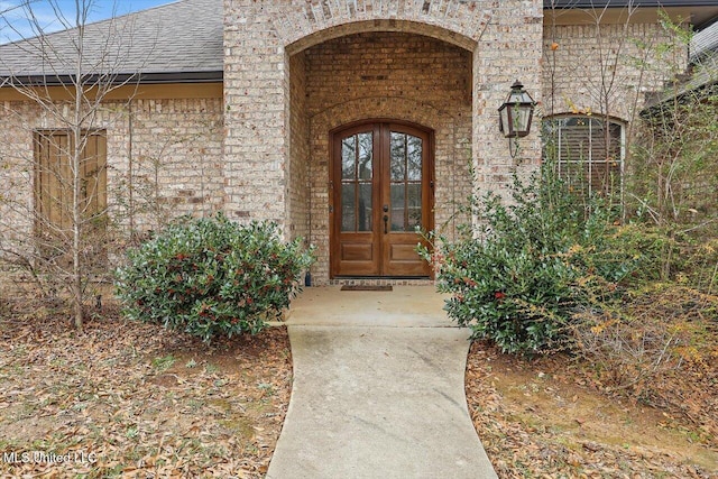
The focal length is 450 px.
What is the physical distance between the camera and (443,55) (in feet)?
21.5

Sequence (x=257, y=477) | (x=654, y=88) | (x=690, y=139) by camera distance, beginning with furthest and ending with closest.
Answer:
(x=654, y=88), (x=690, y=139), (x=257, y=477)

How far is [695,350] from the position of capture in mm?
2811

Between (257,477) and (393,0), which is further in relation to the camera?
(393,0)

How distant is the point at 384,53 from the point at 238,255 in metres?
4.32

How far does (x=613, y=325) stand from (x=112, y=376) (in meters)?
3.85

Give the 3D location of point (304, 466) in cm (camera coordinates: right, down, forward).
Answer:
(-29, 121, 240)

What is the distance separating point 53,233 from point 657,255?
611 cm

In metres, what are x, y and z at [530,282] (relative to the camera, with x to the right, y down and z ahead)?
(1.32, 0.33, 3.46)

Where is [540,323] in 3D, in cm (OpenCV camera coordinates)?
(140, 65, 348)

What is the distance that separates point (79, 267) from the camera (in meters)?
4.53

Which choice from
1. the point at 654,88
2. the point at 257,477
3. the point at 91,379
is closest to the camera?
the point at 257,477

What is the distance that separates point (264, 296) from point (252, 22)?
304 cm

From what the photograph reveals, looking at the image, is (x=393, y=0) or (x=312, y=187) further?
(x=312, y=187)

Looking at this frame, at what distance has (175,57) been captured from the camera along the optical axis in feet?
19.8

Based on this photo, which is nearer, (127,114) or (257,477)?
(257,477)

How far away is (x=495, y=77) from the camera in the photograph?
15.6 ft

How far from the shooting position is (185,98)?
6109 mm

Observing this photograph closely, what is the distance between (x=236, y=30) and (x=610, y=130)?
4.90 meters

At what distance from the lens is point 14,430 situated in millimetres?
2686

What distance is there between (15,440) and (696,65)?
6985 millimetres

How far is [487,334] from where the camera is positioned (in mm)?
3699

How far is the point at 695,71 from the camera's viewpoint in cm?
474
